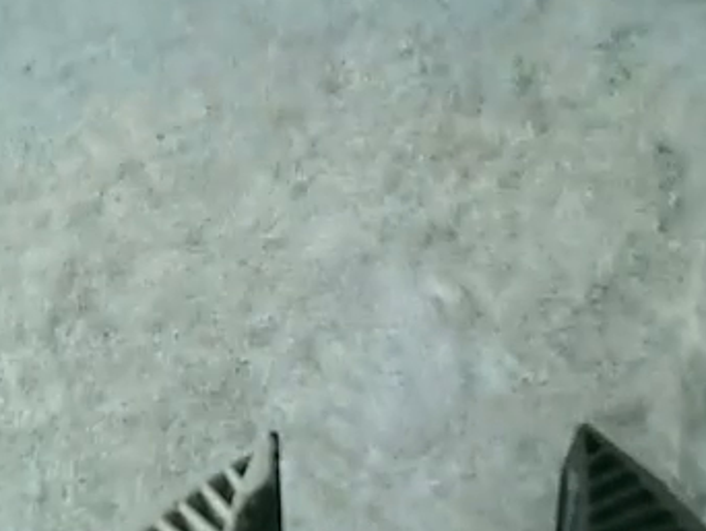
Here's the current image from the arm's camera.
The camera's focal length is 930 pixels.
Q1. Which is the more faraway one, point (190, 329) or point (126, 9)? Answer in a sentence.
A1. Of point (190, 329) and point (126, 9), the one farther from the camera is point (126, 9).

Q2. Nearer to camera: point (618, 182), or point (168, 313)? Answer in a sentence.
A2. Of point (168, 313) and point (618, 182), the one nearer the lens is point (618, 182).

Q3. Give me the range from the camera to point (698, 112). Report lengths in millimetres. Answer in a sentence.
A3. Point (698, 112) lies at roughly 220 millimeters from the camera.

